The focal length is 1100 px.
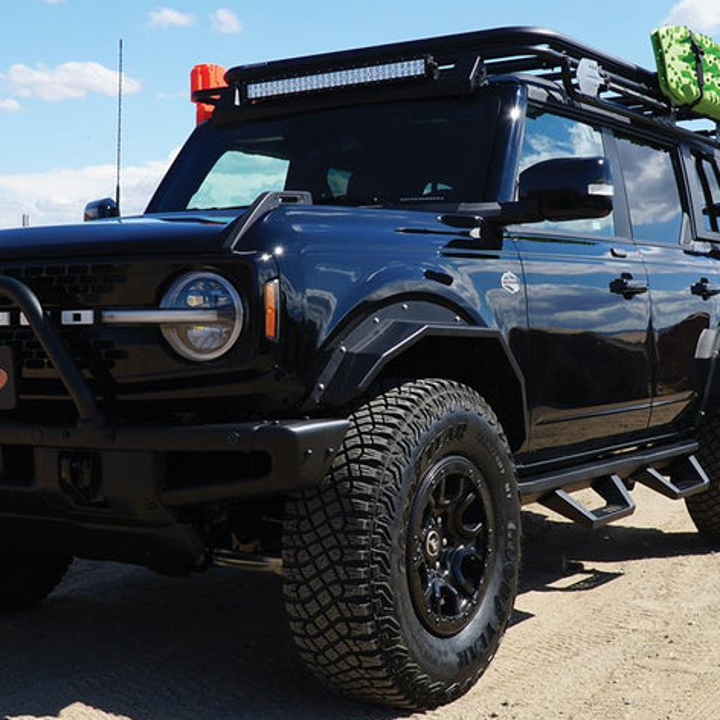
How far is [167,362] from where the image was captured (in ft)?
9.90

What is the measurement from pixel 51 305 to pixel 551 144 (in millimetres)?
2324

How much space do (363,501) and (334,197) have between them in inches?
67.2

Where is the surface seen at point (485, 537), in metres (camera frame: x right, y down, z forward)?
(0.41, 0.59, 3.69)

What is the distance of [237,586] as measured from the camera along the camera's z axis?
4.95m

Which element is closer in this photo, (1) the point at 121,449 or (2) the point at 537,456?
(1) the point at 121,449

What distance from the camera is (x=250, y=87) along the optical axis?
494 centimetres

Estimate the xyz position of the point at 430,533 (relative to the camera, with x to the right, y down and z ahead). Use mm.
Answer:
(218, 535, 3440)

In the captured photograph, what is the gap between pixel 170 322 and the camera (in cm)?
297

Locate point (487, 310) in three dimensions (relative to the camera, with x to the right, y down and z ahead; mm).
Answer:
(436, -171, 3820)

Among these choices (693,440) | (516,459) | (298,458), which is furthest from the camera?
(693,440)

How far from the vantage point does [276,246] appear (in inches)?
120

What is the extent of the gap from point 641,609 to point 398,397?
187 centimetres

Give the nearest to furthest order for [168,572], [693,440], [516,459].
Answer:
[168,572] → [516,459] → [693,440]

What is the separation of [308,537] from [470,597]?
29.8 inches

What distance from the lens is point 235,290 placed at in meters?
2.99

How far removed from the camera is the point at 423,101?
4.45m

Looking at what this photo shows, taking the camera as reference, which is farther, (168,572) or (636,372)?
(636,372)

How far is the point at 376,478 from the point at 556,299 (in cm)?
146

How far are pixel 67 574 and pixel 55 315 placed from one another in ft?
8.20

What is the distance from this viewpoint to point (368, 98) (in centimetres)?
457

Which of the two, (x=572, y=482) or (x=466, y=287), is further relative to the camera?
(x=572, y=482)

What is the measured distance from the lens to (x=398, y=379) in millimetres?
3536
